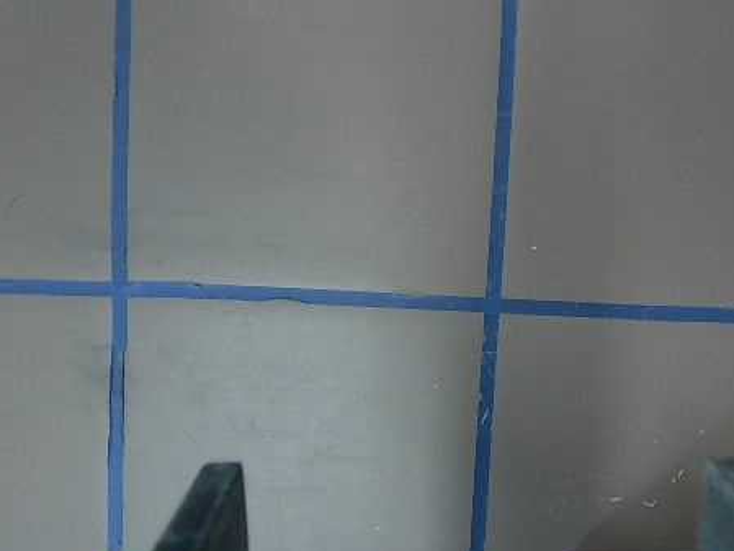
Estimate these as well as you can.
- Give an estimate of the distance between the spot at 491,450 and the spot at 378,89. Answer in mm.
- Approximately 241 millimetres
- Estimate depth: the spot at 491,450. Answer in mm.
- Approximately 490 millimetres
- what depth is the spot at 378,89 at
Answer in mm.
- Approximately 478 millimetres
- Estimate the camera's range to the spot at 322,358. Answer in mm.
- Approximately 493 millimetres
- Estimate the camera's range to the spot at 268,156. Answer in mm.
- Approximately 486 millimetres
- Compute the depth of the spot at 2,149 in camera coordinates. Answer in mm.
- Approximately 498 millimetres
